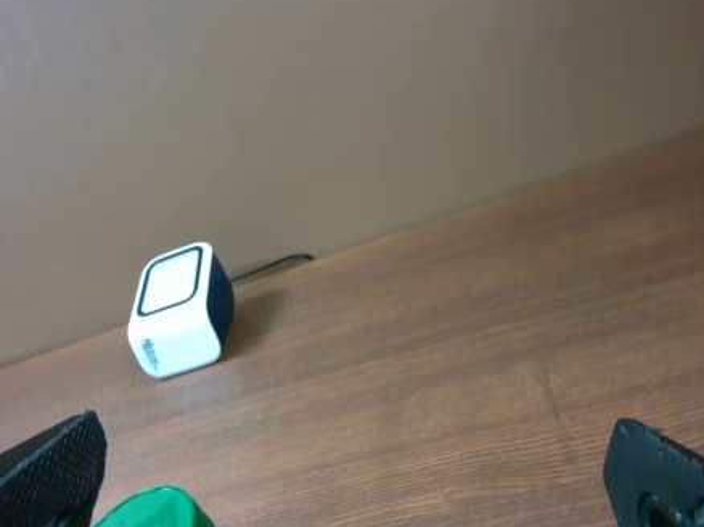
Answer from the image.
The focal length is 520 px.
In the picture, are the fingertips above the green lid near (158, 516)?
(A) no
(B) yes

(B)

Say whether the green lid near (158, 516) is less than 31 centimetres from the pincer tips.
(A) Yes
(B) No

(A)

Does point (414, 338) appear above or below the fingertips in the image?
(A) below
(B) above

(B)

